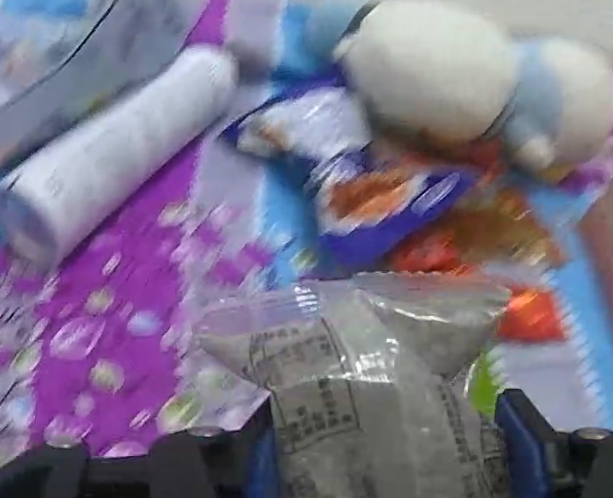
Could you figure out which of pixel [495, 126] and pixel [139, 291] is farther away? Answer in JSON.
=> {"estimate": "pixel [495, 126]"}
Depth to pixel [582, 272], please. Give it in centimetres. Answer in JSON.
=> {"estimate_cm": 43.8}
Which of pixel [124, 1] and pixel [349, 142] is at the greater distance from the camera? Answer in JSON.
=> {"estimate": "pixel [349, 142]"}
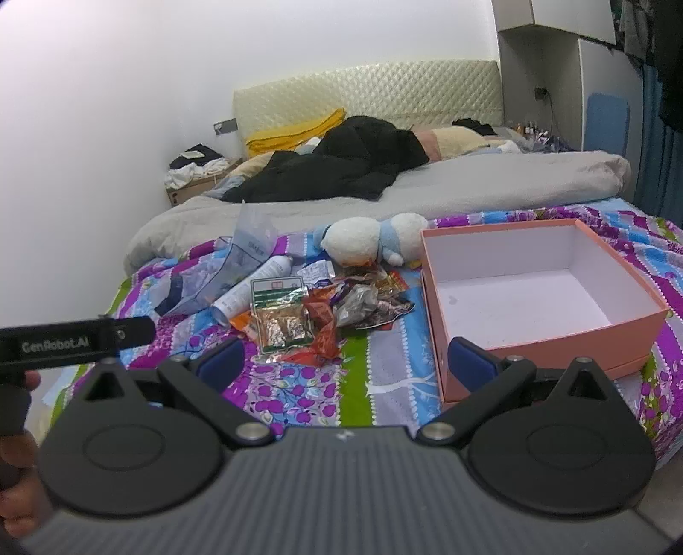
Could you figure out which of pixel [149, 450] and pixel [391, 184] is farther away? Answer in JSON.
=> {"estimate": "pixel [391, 184]"}
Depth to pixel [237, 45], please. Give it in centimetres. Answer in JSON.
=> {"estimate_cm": 168.6}
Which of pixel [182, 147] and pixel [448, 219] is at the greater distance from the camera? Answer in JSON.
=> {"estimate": "pixel [182, 147]"}
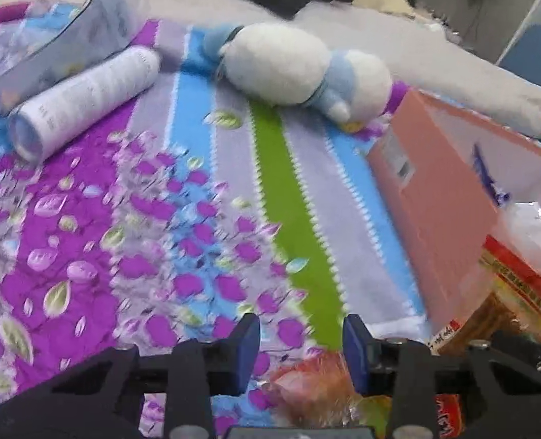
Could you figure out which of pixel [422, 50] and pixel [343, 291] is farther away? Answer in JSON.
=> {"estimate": "pixel [422, 50]"}
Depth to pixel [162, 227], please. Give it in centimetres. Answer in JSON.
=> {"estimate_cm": 30.3}
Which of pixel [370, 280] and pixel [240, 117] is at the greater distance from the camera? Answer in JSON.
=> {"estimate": "pixel [240, 117]"}
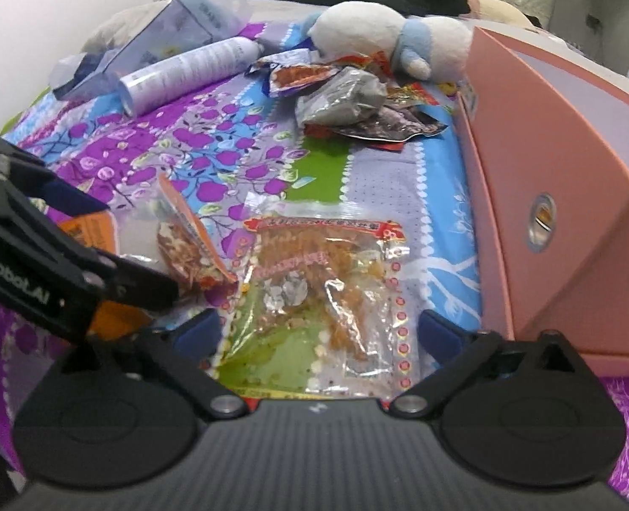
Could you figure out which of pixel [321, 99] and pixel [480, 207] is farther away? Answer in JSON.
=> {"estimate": "pixel [321, 99]"}
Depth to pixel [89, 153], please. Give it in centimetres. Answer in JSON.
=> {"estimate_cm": 23.9}
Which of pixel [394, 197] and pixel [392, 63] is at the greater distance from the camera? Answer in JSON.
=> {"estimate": "pixel [392, 63]"}
